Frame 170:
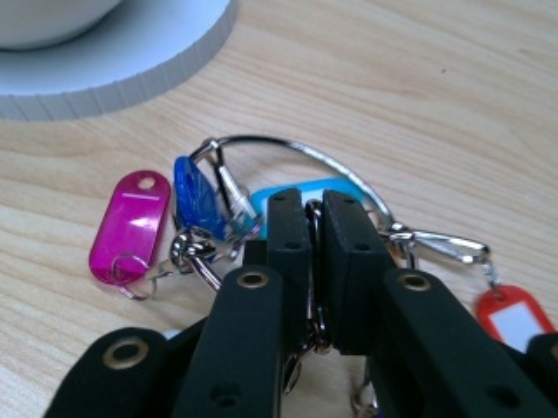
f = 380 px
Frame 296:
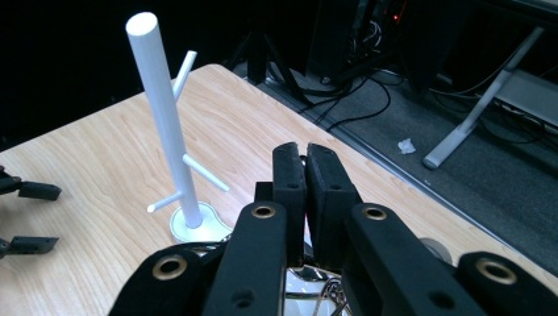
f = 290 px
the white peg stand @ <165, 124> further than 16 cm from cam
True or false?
true
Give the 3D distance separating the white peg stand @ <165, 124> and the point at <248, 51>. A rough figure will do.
~137 cm
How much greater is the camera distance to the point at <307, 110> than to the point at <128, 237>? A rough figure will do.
~121 cm
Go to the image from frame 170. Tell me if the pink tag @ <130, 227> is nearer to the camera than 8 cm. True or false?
false
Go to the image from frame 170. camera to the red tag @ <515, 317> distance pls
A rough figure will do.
~12 cm
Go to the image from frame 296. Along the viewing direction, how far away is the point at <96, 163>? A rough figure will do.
~42 cm
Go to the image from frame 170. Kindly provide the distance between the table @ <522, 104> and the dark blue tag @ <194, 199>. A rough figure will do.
~17 cm
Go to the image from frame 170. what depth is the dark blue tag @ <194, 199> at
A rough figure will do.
~12 cm
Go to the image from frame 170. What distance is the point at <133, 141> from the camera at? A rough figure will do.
~16 cm
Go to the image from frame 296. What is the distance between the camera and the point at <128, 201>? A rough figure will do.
~39 cm
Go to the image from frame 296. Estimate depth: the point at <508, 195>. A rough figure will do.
~126 cm
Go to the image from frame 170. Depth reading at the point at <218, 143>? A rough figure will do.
~16 cm
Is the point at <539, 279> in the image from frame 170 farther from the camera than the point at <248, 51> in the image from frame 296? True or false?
false
